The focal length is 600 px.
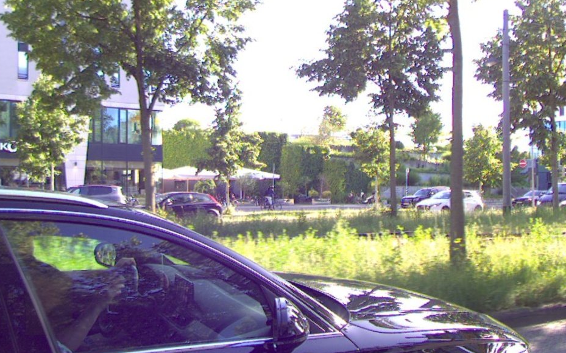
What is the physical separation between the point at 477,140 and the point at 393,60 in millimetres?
25390

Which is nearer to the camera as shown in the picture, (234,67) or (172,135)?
(234,67)

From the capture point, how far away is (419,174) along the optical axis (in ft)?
212

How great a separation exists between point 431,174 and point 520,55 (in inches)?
1387

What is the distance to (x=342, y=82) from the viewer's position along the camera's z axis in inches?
786

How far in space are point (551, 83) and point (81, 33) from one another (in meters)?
22.7

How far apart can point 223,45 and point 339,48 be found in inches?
170

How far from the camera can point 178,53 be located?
1900cm

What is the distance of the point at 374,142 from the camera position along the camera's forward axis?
1496 inches

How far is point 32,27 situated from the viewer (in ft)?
52.7

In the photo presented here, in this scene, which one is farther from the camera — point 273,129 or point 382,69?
point 273,129

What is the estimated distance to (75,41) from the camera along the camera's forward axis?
1835 centimetres

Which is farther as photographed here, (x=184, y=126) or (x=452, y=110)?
(x=184, y=126)

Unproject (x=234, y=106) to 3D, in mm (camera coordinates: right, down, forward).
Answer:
(-2587, -3602, 31856)

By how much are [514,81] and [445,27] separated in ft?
74.1

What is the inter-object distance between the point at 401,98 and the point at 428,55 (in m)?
2.17

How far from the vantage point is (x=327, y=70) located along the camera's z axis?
2109 cm

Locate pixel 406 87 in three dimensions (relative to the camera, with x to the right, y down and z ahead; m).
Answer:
(4.44, -3.11, 22.15)

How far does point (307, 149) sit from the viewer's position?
197 ft

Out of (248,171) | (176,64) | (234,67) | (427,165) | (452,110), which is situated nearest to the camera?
(452,110)

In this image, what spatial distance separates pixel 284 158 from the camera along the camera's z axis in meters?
60.3

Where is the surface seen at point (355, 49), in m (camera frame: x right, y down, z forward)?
(2.62, -4.44, 22.13)

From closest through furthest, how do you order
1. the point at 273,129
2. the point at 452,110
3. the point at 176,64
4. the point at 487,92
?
the point at 452,110
the point at 176,64
the point at 487,92
the point at 273,129
